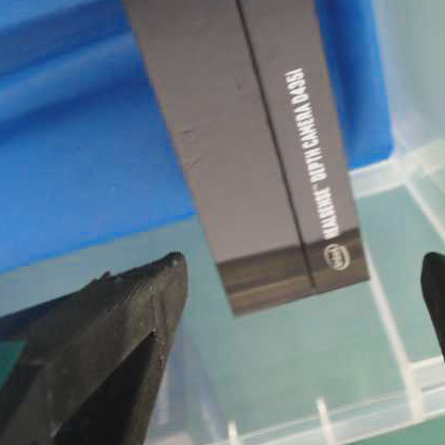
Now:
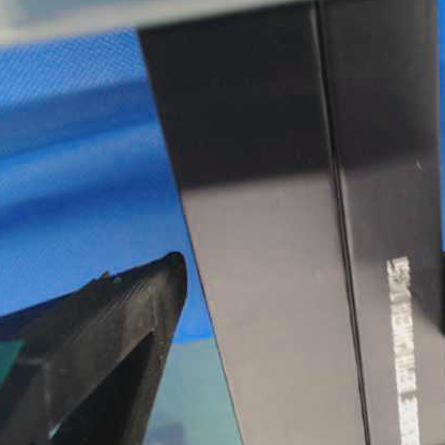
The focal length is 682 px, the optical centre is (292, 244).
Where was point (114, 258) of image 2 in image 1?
[106, 154]
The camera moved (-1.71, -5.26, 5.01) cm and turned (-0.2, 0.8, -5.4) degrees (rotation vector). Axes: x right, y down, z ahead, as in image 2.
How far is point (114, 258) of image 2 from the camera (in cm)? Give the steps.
Same point in image 1: (106, 154)
Lens distortion: small
Corrected for the turn = (106, 154) rotated by (0.2, -0.8, 5.4) degrees = (105, 134)
Disparity in y = 134 − 258 = -124 px
Pixels from centre = 134 − 244 = -110 px
Depth = (focal length × move down − pixels from centre × move ahead) / disparity = (682 × (-5.26) − (-110) × 5.01) / (-124) = (-3587.32 − (-551.1)) / (-124) = -3036.22 / (-124) = 24.5 cm
